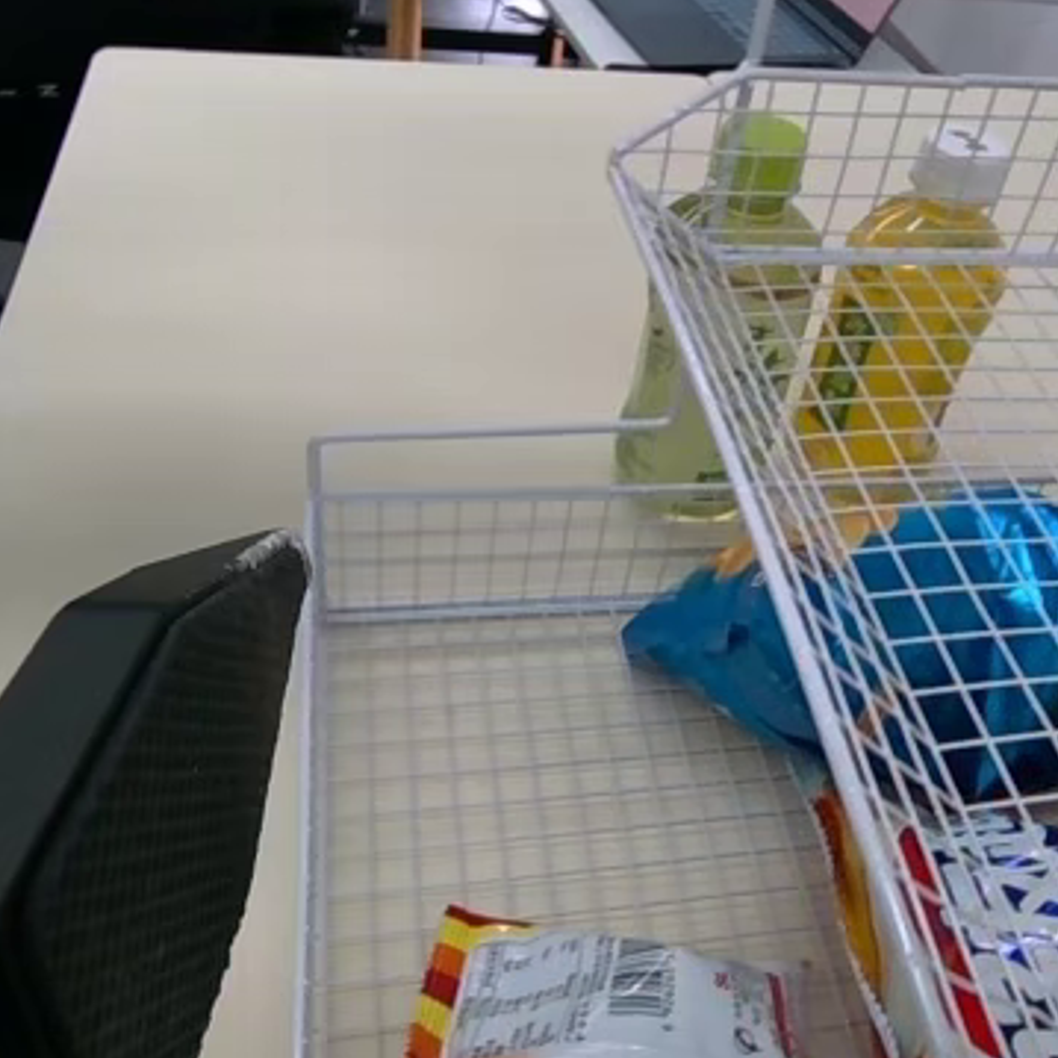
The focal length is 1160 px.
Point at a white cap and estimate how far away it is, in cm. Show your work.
Location: (959, 166)
Edges: (919, 158), (1010, 167)
Size in pixels = √((1010 − 919)² + (167 − 158)²) = 91 px
True size ≈ 2.9 cm
Depth = focal length × true size ÷ size in pixels = 1160 × 2.9 ÷ 91 = 37.0 cm
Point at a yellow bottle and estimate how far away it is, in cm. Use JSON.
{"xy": [900, 322], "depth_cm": 38.9}
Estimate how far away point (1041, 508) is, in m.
0.31
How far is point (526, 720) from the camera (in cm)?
36.1
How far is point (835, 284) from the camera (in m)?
0.39
